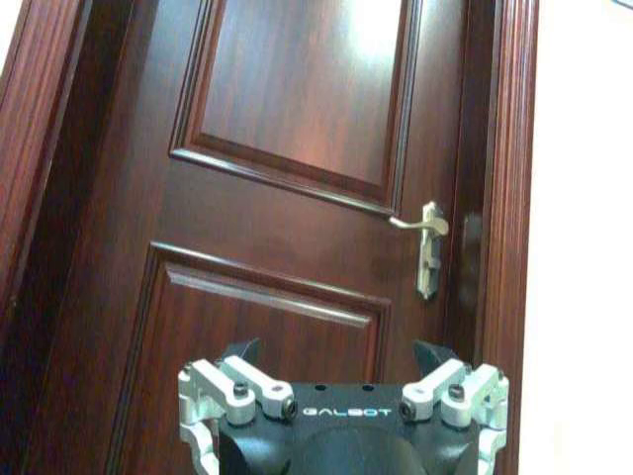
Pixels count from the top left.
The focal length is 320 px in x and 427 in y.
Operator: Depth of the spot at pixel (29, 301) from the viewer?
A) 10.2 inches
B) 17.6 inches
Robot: B
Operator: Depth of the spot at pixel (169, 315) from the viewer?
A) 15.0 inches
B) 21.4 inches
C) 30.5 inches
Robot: B
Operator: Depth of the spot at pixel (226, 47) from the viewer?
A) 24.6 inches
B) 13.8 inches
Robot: A
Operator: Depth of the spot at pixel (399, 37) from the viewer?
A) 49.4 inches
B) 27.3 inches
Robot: B
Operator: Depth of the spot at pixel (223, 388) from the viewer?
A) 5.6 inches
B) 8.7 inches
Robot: A
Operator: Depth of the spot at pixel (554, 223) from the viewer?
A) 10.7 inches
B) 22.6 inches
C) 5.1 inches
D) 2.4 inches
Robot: B
